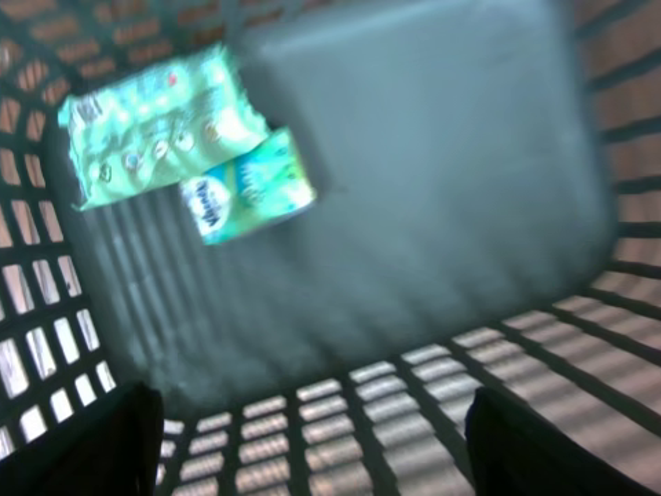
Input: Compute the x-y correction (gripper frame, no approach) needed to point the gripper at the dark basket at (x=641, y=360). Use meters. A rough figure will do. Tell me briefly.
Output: Go 0.16m right and 0.07m down.
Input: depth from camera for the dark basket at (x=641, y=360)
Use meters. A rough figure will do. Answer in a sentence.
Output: The dark basket at (x=641, y=360) has a depth from the camera of 0.22m.
